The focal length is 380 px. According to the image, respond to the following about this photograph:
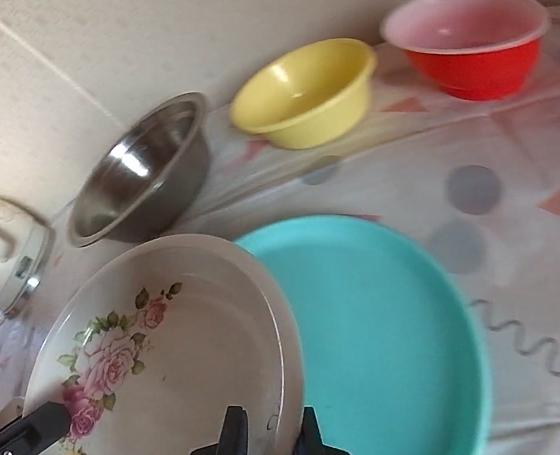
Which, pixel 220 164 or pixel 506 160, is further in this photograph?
pixel 220 164

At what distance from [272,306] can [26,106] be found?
46.5 centimetres

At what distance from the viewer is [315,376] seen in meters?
0.164

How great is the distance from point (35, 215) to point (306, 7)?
51.6 centimetres

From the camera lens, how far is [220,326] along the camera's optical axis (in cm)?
14.7

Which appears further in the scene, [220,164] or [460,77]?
[220,164]

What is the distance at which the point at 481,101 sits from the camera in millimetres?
218

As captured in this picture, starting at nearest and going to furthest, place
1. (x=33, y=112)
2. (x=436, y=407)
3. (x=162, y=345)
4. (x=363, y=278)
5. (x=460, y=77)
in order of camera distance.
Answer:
(x=436, y=407) → (x=162, y=345) → (x=363, y=278) → (x=460, y=77) → (x=33, y=112)

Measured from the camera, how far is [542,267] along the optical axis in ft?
0.453

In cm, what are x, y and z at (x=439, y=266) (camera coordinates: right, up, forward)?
(7.1, -1.5, 15.6)

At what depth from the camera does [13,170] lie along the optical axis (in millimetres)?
464

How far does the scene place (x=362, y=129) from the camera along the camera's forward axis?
0.840ft

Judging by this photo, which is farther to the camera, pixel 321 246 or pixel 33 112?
pixel 33 112

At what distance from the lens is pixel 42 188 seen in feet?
1.636

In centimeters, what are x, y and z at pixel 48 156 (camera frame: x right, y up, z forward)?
(-32.4, 12.0, 45.8)

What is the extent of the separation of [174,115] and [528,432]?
365mm

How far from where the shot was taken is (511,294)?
0.458ft

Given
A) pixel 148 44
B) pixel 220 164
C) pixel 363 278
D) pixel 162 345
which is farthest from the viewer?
pixel 148 44

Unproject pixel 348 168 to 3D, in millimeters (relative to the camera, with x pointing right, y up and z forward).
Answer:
(44, 39, 237)

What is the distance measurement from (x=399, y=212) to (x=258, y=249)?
0.087 meters

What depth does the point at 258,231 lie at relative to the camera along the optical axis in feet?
0.752

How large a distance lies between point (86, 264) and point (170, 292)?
0.853 ft

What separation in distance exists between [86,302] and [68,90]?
1.128 ft
